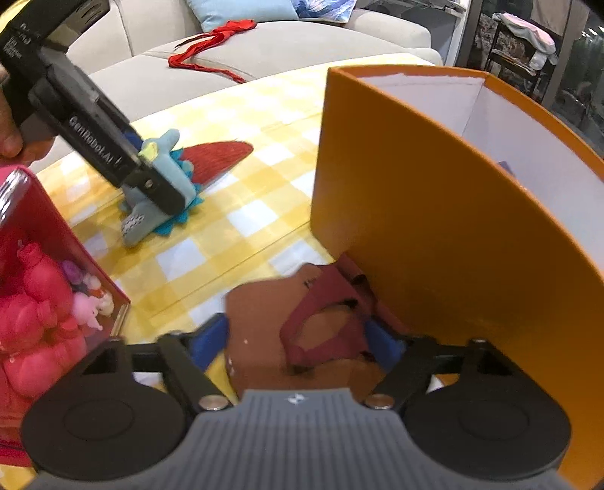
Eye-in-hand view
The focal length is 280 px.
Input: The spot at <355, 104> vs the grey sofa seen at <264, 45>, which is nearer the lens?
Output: the spot at <355, 104>
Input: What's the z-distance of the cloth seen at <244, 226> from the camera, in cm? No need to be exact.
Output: around 19 centimetres
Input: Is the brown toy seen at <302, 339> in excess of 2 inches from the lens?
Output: yes
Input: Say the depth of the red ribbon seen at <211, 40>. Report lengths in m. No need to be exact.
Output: around 0.50 metres
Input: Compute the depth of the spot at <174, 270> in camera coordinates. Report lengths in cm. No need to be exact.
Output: around 17 centimetres
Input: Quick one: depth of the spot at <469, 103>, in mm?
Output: around 182 millimetres
